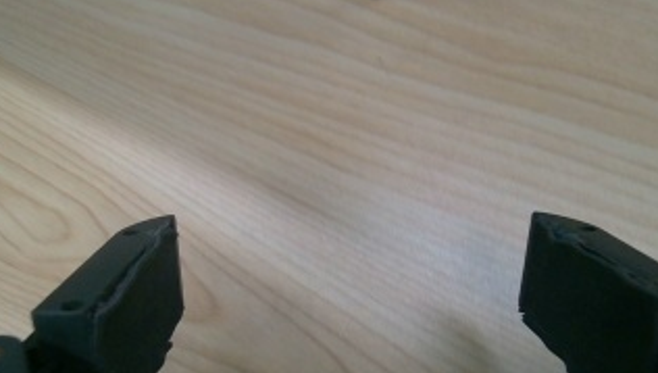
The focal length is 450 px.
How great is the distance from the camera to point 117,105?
0.16 m

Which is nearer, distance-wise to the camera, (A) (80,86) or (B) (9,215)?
(B) (9,215)

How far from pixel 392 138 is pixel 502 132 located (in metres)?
0.04

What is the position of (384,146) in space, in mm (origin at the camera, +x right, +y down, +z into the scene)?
(18, -13, 150)

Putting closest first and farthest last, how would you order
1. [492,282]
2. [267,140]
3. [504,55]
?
[492,282], [267,140], [504,55]

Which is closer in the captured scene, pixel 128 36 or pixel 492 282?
pixel 492 282

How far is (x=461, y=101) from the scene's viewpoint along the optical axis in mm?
161

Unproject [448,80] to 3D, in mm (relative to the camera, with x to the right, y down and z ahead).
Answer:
(43, -38, 166)

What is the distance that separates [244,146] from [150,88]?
0.145 feet

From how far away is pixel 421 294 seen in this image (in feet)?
0.41

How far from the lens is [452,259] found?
0.13 m

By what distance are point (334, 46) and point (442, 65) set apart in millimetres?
41

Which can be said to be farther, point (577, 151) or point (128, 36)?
point (128, 36)

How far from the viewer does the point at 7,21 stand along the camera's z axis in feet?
0.58

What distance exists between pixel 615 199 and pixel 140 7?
0.611 ft

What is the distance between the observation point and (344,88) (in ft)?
0.53

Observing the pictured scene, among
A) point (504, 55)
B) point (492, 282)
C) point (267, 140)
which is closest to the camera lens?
point (492, 282)

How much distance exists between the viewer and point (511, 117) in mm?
157

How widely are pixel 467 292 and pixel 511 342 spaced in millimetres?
16

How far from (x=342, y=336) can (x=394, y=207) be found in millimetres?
42

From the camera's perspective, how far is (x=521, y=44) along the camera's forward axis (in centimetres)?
17.6

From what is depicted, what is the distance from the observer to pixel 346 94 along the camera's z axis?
0.16m

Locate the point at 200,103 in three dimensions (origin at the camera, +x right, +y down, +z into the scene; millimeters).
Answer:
(-45, -29, 158)
